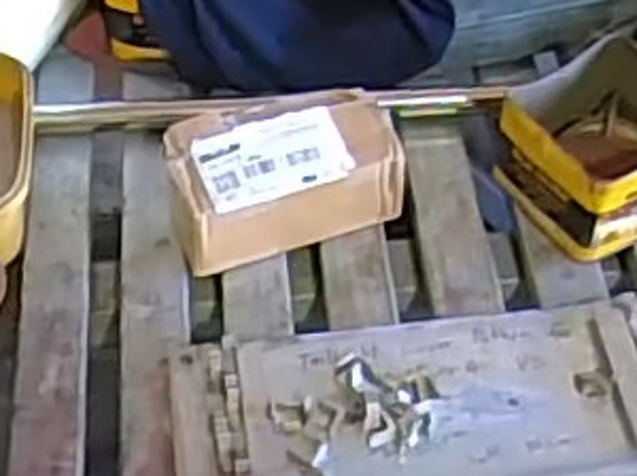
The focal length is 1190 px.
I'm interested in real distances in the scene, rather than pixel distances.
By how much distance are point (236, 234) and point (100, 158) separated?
0.158 meters

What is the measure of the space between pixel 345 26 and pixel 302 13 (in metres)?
0.036

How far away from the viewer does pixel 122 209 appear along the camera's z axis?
0.940 m

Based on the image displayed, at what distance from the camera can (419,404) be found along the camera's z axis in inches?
31.79

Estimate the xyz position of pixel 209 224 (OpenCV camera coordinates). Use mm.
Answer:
(-78, -10, 853)

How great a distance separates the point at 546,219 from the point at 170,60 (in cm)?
33.8

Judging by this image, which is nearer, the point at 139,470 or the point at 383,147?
the point at 139,470

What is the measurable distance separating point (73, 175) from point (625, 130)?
17.00 inches

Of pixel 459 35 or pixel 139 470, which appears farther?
pixel 459 35

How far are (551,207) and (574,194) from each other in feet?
0.135

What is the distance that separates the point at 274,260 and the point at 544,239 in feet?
0.660

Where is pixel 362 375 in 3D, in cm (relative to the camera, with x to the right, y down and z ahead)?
(2.9, 9.4, 82.5)

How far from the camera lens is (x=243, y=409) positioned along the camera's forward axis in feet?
2.635

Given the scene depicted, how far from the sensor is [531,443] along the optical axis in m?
0.800

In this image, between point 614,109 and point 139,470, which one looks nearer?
point 139,470

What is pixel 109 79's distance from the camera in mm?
1015

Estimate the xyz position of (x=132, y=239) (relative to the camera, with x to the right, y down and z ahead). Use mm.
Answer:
(-144, 1, 916)

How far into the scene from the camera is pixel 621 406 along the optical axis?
0.813 meters

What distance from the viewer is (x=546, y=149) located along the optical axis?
85.2 cm

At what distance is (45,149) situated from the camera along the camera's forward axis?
967 mm

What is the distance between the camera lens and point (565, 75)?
3.055 ft

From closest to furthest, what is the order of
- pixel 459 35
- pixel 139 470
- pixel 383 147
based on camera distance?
pixel 139 470 < pixel 383 147 < pixel 459 35

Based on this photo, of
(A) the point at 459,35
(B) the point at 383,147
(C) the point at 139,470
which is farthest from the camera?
(A) the point at 459,35
